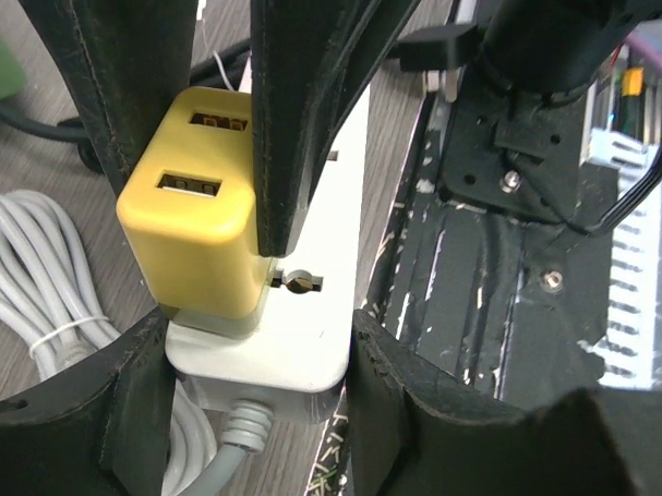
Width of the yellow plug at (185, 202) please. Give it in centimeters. 2.5 centimeters wide.
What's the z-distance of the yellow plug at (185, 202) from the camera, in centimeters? It's about 8.7 centimeters away.
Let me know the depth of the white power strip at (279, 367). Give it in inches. I'd say 4.6 inches.
